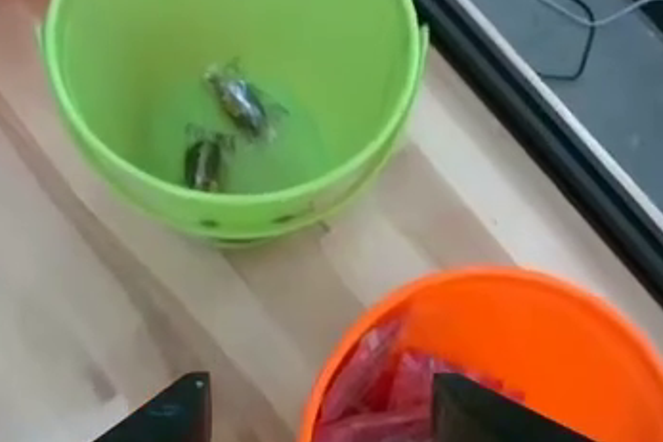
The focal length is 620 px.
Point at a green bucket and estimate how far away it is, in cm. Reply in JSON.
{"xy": [308, 20], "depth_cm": 30.8}
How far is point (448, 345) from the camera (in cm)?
30.3
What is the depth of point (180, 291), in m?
0.338
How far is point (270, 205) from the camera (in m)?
0.232
